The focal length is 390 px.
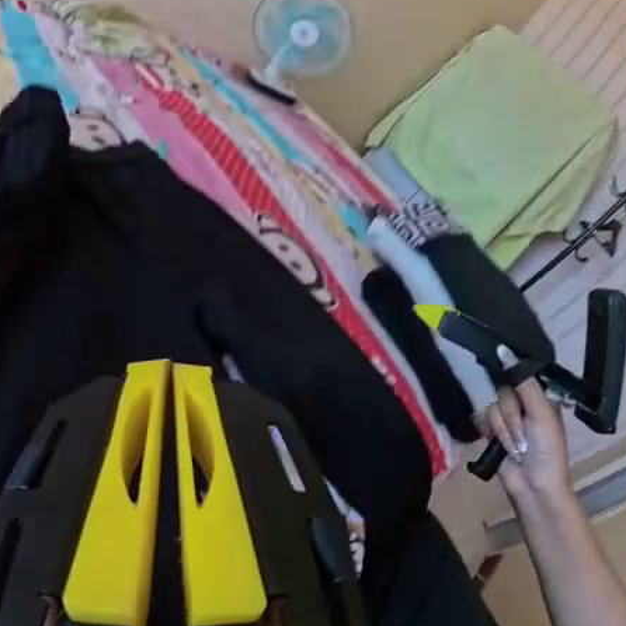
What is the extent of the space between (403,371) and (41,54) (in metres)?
1.018

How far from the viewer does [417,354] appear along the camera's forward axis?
697mm

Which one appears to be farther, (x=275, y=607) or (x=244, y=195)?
(x=244, y=195)

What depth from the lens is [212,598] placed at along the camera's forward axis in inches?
2.14

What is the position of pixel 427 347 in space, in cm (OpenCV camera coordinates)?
(19.8, 5.4, 68.7)

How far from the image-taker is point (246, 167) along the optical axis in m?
0.809

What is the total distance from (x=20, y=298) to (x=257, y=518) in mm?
299

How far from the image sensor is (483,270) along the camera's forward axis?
2.184 feet

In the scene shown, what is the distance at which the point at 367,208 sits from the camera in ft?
3.716

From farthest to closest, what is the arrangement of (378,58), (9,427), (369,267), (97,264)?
(378,58), (369,267), (97,264), (9,427)

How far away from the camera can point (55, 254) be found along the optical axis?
310mm

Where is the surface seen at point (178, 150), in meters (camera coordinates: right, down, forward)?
(-0.233, -0.313, 0.692)

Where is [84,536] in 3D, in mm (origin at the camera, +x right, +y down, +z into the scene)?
(-40, 41, 56)

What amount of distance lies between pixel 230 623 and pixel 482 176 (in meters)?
2.395

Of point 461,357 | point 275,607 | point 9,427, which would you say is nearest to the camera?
point 275,607

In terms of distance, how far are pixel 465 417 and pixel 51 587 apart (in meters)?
0.676

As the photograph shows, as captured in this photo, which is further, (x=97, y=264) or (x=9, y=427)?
(x=97, y=264)

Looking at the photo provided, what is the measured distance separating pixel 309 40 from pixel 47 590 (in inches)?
68.04

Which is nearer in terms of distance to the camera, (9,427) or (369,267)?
(9,427)

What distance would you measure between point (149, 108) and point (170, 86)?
0.250m

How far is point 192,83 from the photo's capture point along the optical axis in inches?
41.11

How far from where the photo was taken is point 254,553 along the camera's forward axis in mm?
65

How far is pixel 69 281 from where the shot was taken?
30.4 centimetres
